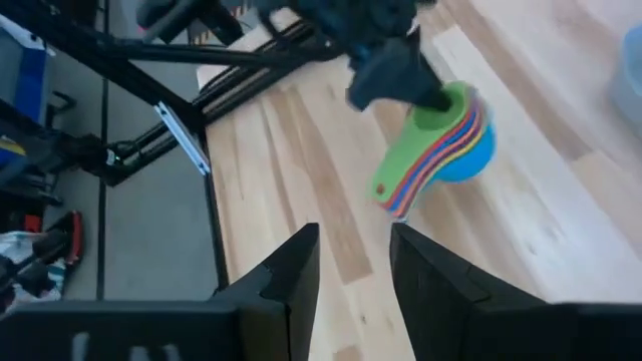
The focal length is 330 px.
(1) Estimate the distance from the camera to the spot at [300, 97]. No need to be exact.
Solution: 59 centimetres
(2) please estimate depth for the spot at [447, 216]
No need to be exact.
Solution: 41 centimetres
(3) which is nearer, the spot at [142, 221] or the spot at [218, 185]
Solution: The spot at [218, 185]
(4) The spot at [164, 174] — depth? No need to be exact.
Solution: 192 centimetres
(5) Tell me which of the spot at [113, 104] and the spot at [59, 220] is more distant from the lens.
Solution: The spot at [113, 104]
(6) Measure the straight-line distance from the spot at [59, 220] to the spot at [300, 97]. No need to be exact.
Solution: 222 centimetres
(7) Could you work out the distance between the spot at [142, 221] and the spot at [218, 185]? No need to be exact.
Solution: 154 centimetres
(8) Please determine how far apart the spot at [447, 216] and the spot at [113, 104] are. No need to be exact.
Solution: 295 centimetres
